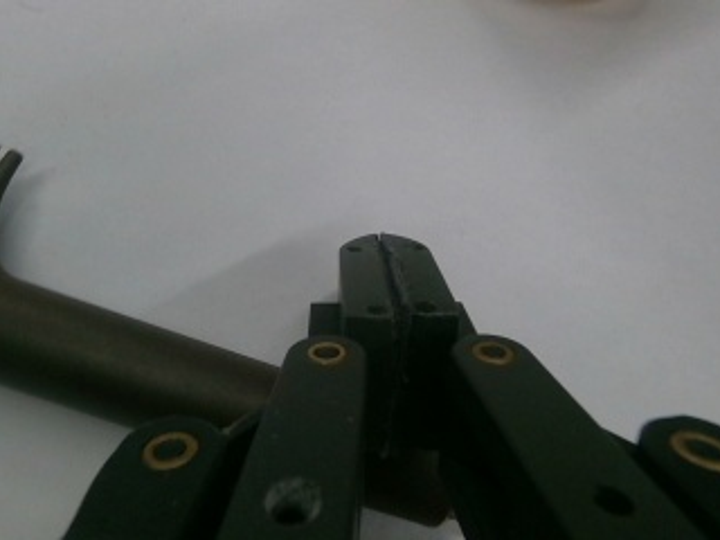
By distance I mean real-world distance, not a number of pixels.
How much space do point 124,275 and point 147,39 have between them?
68mm

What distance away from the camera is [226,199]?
118 millimetres

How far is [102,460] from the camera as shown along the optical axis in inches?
3.65

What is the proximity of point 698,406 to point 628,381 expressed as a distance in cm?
2.0

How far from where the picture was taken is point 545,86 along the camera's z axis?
15.6 cm

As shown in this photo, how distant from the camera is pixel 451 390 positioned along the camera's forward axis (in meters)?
0.076

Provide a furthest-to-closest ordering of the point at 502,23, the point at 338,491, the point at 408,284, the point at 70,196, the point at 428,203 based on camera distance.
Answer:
the point at 502,23 > the point at 428,203 > the point at 70,196 > the point at 408,284 > the point at 338,491

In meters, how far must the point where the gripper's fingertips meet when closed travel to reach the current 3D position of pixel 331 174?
0.032

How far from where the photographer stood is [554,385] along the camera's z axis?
0.222ft

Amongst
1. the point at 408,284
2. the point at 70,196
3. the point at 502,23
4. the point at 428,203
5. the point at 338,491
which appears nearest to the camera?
the point at 338,491

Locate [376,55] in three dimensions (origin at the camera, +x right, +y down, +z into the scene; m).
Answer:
(0.005, -0.063, 0.144)

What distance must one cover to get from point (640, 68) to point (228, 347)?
0.161m

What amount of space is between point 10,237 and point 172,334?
52 millimetres

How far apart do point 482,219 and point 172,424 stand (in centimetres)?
9.8

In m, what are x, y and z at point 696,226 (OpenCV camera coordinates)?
(0.099, -0.013, 0.150)

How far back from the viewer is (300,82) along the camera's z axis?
13.5 cm

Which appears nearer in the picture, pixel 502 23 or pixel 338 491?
pixel 338 491

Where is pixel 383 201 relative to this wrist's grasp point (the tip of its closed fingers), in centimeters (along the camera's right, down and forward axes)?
(0.3, -2.0, 1.6)

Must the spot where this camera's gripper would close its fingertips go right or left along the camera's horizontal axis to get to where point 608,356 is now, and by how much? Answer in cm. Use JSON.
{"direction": "right", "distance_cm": 6.0}

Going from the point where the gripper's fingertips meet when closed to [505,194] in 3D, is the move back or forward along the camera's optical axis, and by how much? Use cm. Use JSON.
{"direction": "forward", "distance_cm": 2.6}

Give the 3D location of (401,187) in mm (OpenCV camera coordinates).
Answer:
(11, -22, 131)

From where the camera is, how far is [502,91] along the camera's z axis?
151 mm

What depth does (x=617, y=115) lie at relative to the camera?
15.8 centimetres

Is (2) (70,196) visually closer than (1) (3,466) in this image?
No

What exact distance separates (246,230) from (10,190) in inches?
2.14

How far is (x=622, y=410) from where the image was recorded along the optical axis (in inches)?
4.85
